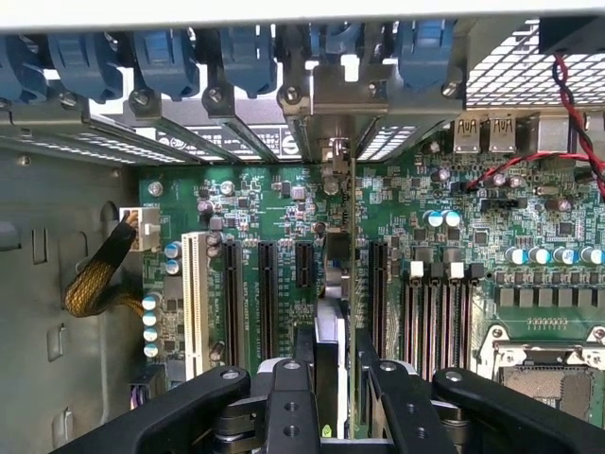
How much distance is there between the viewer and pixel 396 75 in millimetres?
95

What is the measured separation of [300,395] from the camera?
0.089 metres

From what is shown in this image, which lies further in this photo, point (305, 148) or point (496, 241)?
point (496, 241)

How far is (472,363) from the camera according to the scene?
20.9 centimetres

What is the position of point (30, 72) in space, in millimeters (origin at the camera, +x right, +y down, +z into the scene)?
(-68, -40, 92)

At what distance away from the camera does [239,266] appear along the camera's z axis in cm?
21.0

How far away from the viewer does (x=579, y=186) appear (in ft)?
0.658

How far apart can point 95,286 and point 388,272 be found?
5.69 inches

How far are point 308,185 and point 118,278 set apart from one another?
11.5 cm

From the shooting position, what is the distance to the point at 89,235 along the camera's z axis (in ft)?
0.595

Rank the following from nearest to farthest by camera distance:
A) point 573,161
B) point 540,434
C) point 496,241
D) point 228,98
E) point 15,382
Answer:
point 540,434 → point 228,98 → point 15,382 → point 573,161 → point 496,241

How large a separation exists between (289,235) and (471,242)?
0.101m

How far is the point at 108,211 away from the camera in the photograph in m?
0.196

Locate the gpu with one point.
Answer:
(338, 313)

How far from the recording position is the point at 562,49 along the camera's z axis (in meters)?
0.075

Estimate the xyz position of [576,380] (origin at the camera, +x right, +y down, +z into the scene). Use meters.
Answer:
(0.153, 0.084, 0.206)

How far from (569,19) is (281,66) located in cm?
6.1

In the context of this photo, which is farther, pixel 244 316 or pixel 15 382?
pixel 244 316
